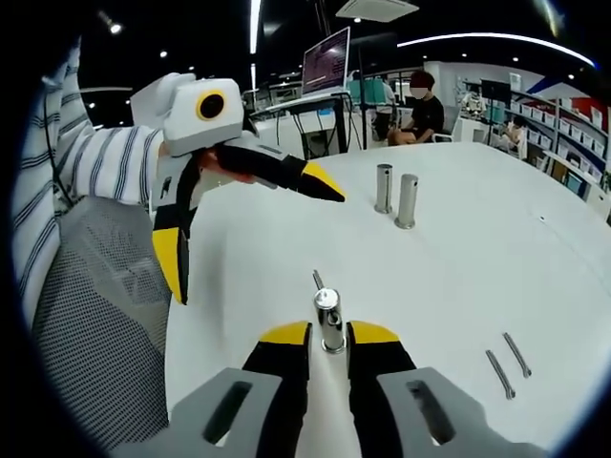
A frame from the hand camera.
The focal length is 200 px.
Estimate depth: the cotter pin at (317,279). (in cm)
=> 17.9
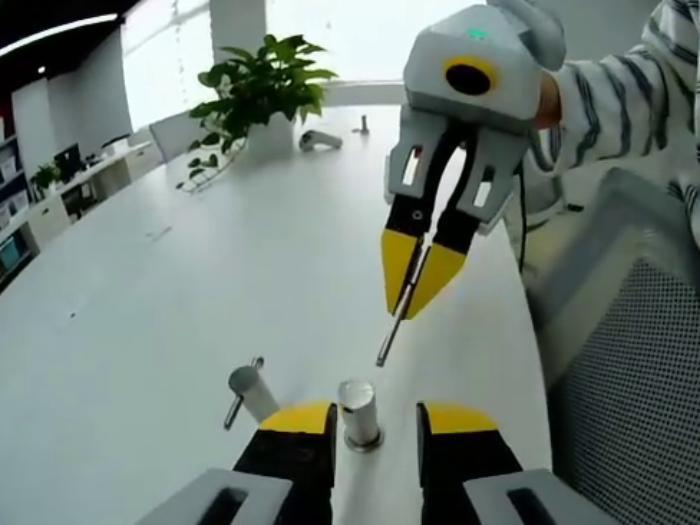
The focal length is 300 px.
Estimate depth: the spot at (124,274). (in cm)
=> 38.0
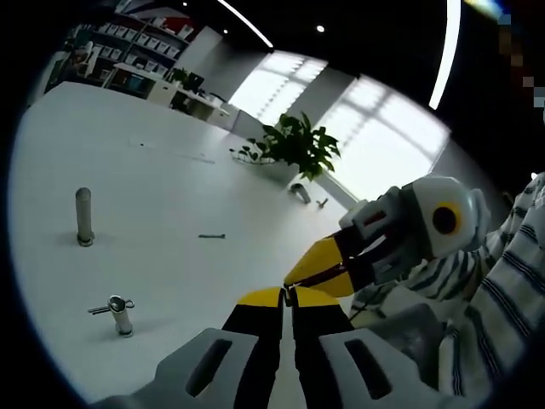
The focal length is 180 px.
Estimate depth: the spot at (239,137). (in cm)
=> 126.9
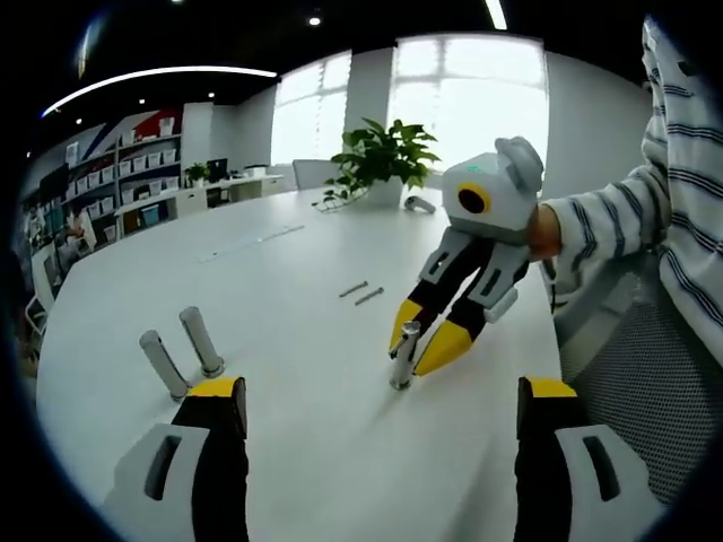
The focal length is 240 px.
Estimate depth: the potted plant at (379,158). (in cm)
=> 79.3
